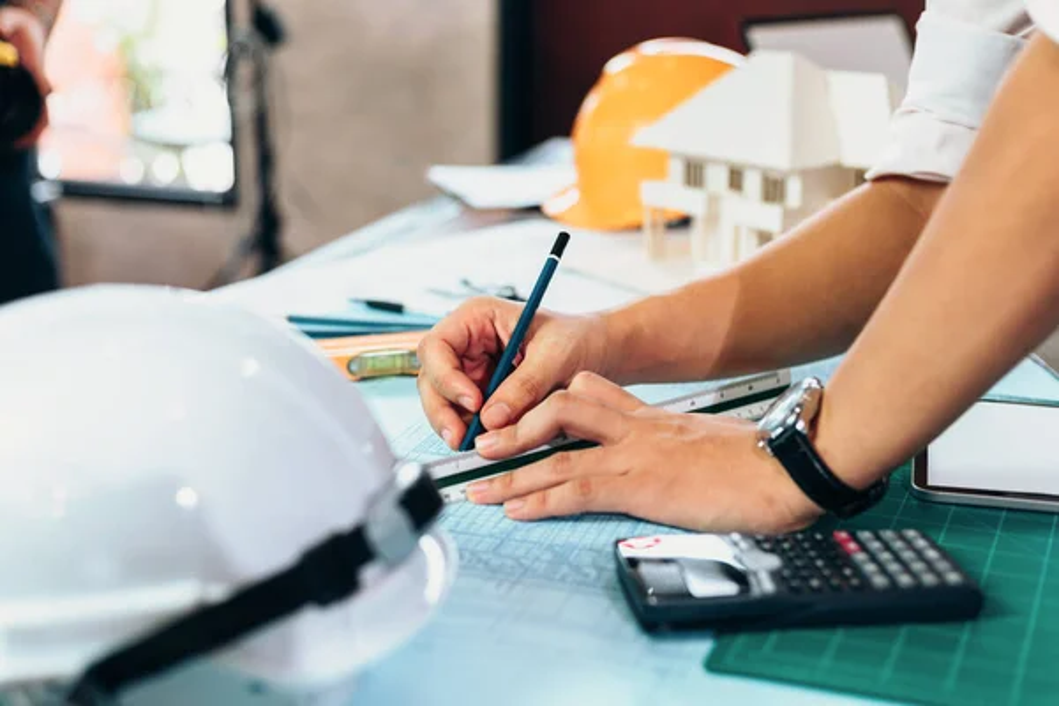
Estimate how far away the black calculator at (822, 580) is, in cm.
63.0
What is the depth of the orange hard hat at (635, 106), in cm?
159.8
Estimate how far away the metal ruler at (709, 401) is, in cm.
93.6
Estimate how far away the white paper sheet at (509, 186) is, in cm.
186.3
